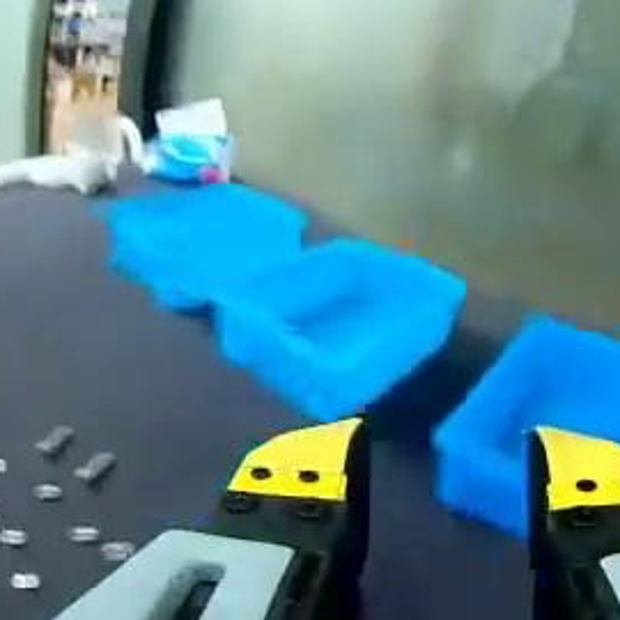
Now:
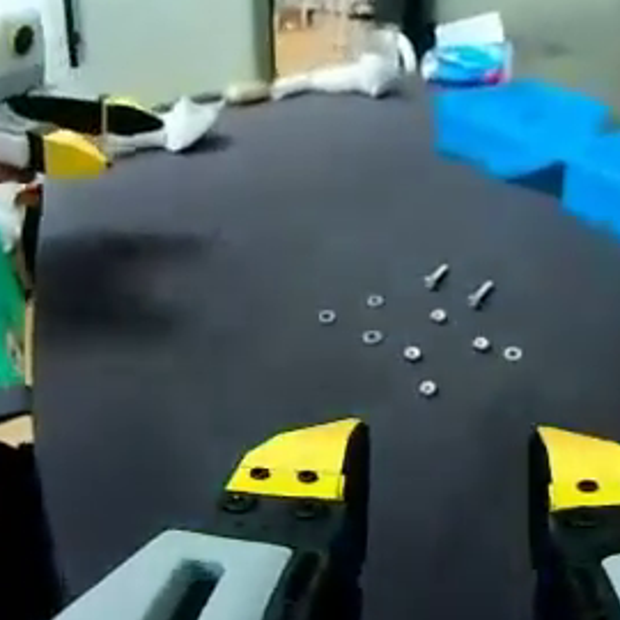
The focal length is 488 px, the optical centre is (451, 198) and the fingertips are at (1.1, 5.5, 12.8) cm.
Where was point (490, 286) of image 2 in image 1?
[111, 460]
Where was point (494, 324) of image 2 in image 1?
[108, 510]
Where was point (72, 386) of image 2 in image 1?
out of view
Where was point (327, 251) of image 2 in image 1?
out of view
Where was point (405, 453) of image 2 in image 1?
out of view
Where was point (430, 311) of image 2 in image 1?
[42, 485]
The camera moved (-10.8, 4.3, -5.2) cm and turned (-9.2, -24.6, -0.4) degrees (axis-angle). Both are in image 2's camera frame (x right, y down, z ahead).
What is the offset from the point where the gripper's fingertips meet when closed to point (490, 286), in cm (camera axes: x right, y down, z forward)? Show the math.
Same point in image 1: (111, 460)
Lens distortion: too large to triangulate
Estimated depth ~ 30.6 cm
Right of the camera = (x - centre x) * depth / focal length = (490 - 451) * 30.6 / 488 = 2.4 cm
Down from the camera = (y - centre y) * depth / focal length = (286 - 198) * 30.6 / 488 = 5.5 cm
Offset = (right, down, depth) - fingertips = (2.4, 5.5, 30.6) - (1.1, 5.5, 12.8) = (1.3, 0.0, 17.8) cm
Between the fingers? no
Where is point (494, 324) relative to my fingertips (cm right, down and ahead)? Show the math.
Same point in image 1: (108, 510)
Lens distortion: too large to triangulate
Estimated depth ~ 27.6 cm
Right of the camera ~ 2.5 cm
Down from the camera ~ 7.3 cm
Offset = (right, down, depth) - fingertips = (2.5, 7.3, 27.6) - (1.1, 5.5, 12.8) = (1.4, 1.8, 14.8) cm
Between the fingers? no
